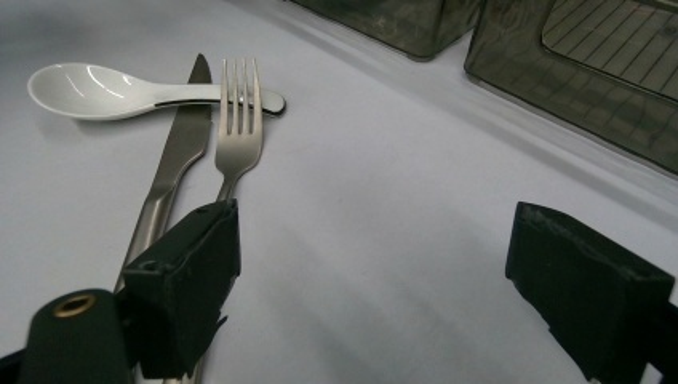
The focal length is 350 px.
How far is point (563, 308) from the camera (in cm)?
7.5
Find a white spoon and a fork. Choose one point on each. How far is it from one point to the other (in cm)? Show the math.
White spoon: pixel (83, 92), depth ~ 19.2 cm
Fork: pixel (239, 136), depth ~ 18.0 cm
Gap in the image plane ~ 9.4 cm
Depth gap = 19.2 - 18.0 = 1.2 cm
Straight-line distance = sqrt(gap in the image plane**2 + depth gap**2) = sqrt(9.4**2 + 1.2**2) = 9.5 cm
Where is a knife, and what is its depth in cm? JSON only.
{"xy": [191, 125], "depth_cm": 18.7}
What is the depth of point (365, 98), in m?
0.197
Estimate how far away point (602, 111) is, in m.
0.161
